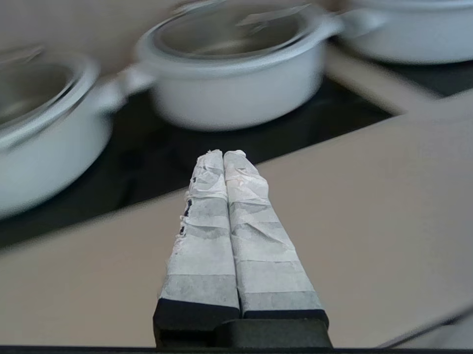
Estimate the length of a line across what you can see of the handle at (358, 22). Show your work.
Physical size ≈ 8.0 cm
Edge pixels: (344, 26), (384, 16)
Size in pixels = √((384 − 344)² + (26 − 16)²) = 41 px
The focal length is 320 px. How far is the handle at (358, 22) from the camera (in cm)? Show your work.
Depth = focal length × physical size / size in pixels = 320 × 8.0 / 41 = 62.4 cm
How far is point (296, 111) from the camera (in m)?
0.570
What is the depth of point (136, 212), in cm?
44.2
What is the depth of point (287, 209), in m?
0.407
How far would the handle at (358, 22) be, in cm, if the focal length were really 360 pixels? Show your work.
Depth = focal length × physical size / size in pixels = 360 × 8.0 / 41 = 70.2 cm
